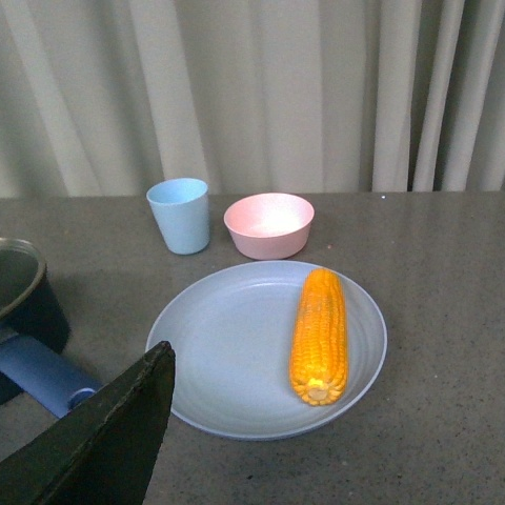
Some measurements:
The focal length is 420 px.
the pot at (22, 328) lateral offset	Left: 260 millimetres
axial distance tip to the pot at (22, 328)	205 millimetres
